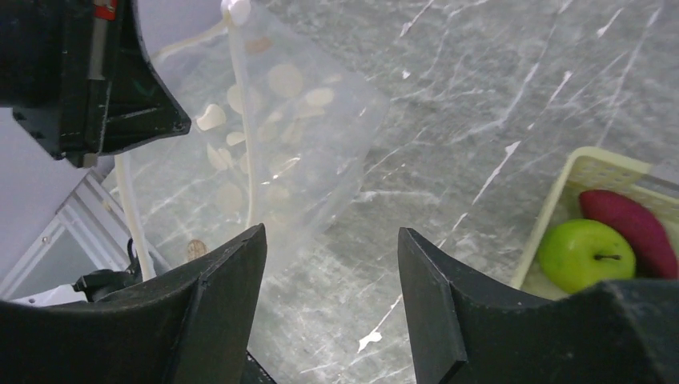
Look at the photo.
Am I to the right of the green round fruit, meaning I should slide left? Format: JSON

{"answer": false}

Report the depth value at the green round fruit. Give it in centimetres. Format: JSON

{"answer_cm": 32.7}

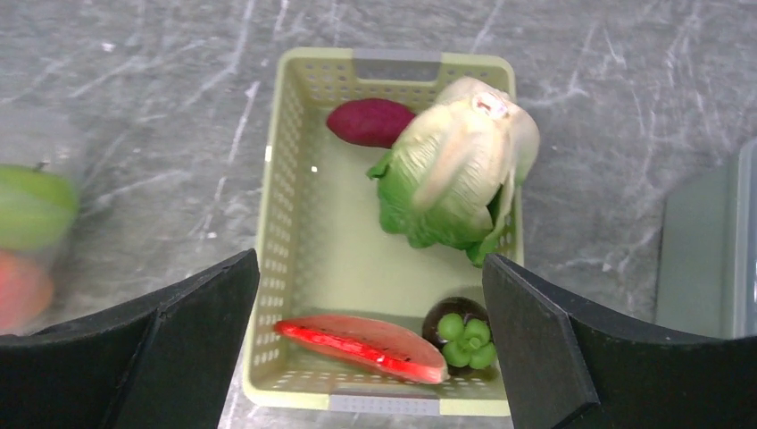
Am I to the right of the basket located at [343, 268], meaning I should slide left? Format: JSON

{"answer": true}

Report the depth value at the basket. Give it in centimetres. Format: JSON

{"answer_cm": 37.9}

